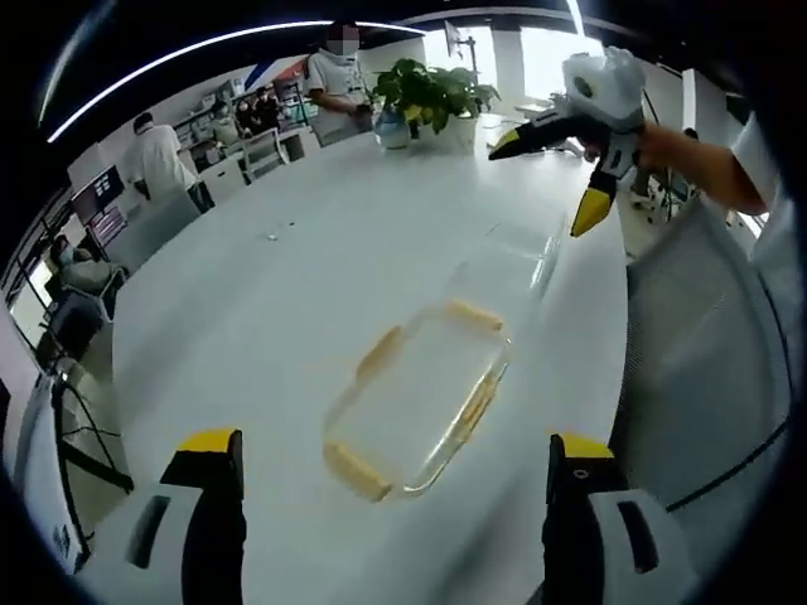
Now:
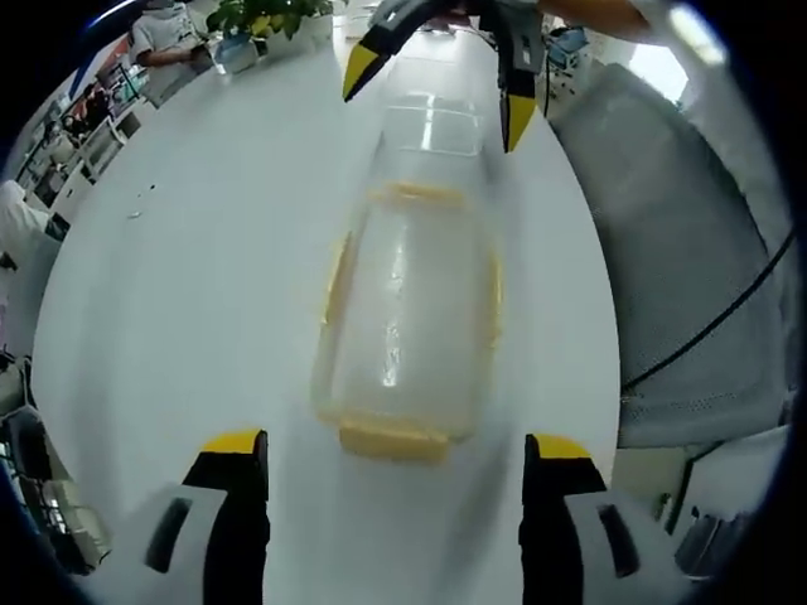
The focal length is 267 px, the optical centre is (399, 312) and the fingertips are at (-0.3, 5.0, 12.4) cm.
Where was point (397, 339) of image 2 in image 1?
[390, 412]
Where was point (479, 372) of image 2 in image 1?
[436, 459]
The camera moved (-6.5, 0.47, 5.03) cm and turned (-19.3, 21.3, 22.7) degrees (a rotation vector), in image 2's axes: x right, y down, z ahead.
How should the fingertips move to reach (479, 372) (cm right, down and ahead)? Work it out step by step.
In image 1: (436, 459)
Lens distortion: too large to triangulate
Depth by eye ≈ 16.2 cm
Right of the camera ≈ 5.1 cm
Down from the camera ≈ 3.8 cm
From the fingertips = (right, down, depth) - fingertips = (5.1, 3.8, 16.2) - (-0.3, 5.0, 12.4) = (5.4, -1.2, 3.8) cm
If I closed now, would that point be between the fingertips? no
